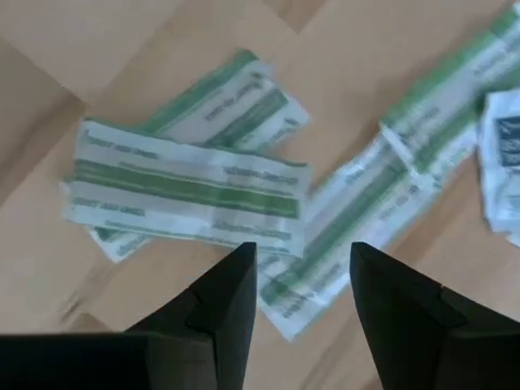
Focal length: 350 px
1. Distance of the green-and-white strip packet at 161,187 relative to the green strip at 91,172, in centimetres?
Looks like 2.3 cm.
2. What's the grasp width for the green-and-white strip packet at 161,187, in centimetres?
About 3.3 cm, judging by the image.
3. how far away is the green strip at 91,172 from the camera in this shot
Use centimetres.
Somewhere near 11.7 cm.
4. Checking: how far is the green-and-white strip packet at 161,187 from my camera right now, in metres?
The green-and-white strip packet at 161,187 sits about 0.122 m away.
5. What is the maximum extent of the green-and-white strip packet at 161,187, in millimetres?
Somewhere around 80 mm.
